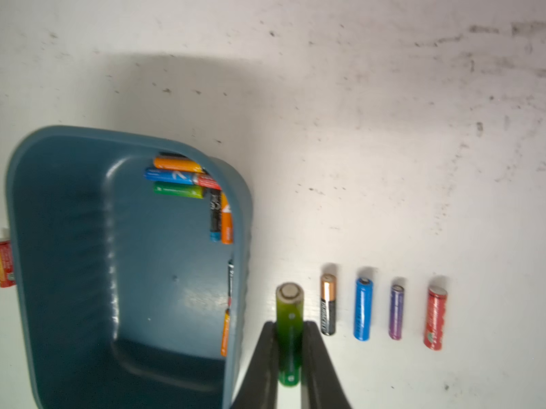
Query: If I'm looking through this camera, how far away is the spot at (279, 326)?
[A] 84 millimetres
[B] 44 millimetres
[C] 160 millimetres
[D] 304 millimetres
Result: A
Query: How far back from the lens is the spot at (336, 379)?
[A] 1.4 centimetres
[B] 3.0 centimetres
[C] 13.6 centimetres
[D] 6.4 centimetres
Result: D
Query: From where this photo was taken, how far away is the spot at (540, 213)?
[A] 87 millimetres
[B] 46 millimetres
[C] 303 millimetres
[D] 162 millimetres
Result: D
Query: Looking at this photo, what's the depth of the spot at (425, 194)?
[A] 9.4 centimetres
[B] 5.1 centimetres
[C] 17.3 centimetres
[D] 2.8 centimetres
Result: C
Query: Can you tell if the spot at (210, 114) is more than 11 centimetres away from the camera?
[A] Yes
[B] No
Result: A
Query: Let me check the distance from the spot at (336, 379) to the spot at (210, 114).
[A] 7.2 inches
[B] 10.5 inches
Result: A
